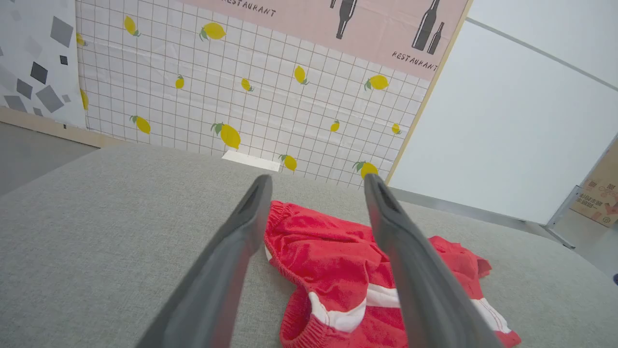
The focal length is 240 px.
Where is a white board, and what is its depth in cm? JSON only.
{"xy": [513, 134], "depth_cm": 107.5}
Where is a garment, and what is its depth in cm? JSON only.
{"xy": [325, 254], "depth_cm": 24.2}
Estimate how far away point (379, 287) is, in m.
0.24
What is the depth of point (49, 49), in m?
0.79
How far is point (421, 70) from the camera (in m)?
0.83
